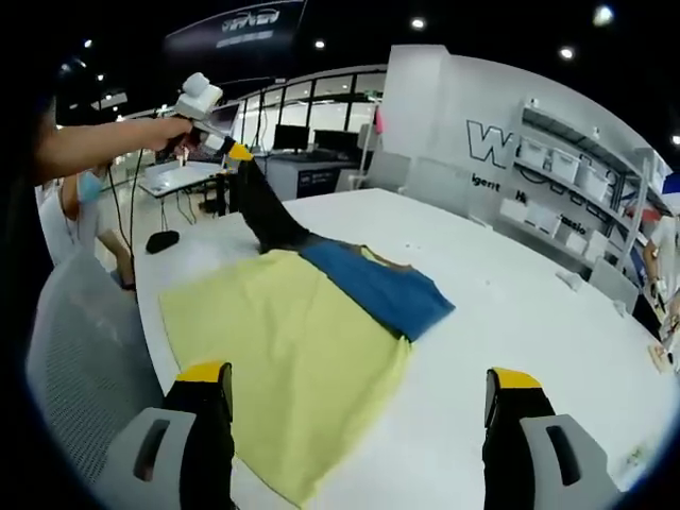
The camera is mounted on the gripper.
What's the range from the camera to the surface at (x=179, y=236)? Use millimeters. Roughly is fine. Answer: Its depth is about 444 mm.
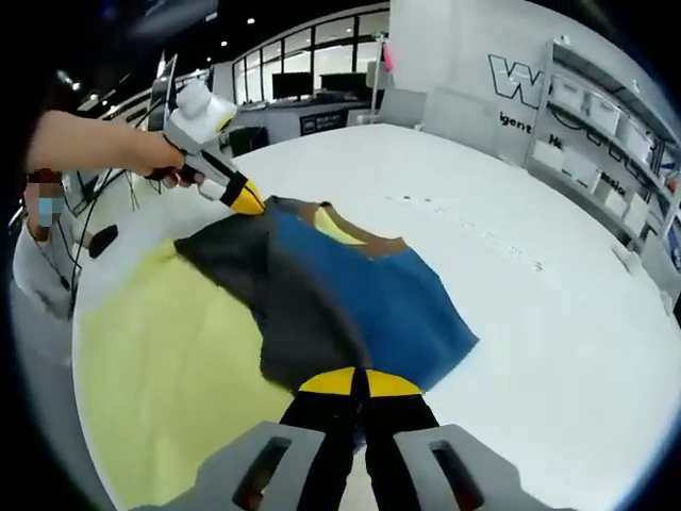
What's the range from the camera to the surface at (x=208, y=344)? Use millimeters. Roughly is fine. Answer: Its depth is about 155 mm.
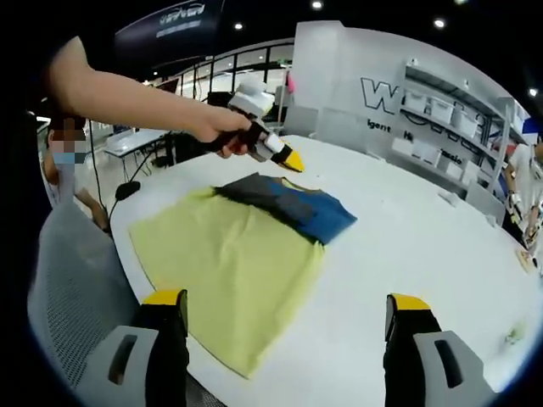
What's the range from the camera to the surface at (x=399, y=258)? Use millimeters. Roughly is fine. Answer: Its depth is about 298 mm.
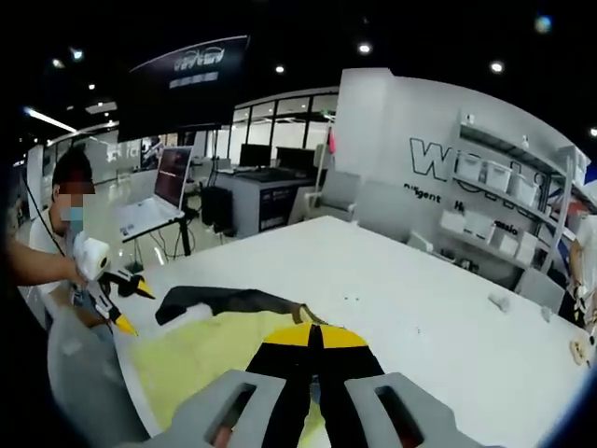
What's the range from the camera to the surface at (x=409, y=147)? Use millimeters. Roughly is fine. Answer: Its depth is about 2205 mm.
